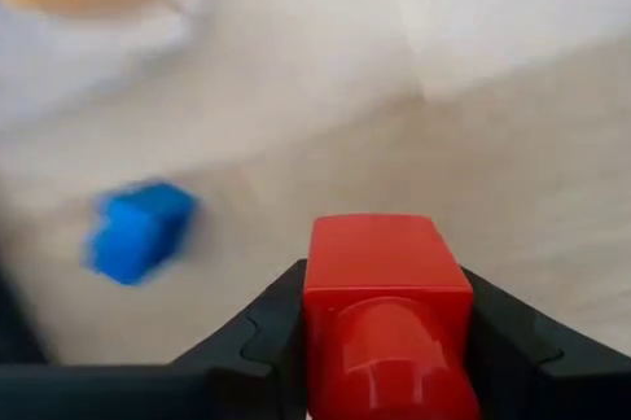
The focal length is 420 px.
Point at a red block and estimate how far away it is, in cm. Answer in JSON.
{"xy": [386, 284], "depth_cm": 7.7}
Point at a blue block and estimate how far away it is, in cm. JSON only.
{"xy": [148, 213], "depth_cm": 15.5}
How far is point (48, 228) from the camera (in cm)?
20.1
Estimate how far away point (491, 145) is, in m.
0.16
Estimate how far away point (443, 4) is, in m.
0.15
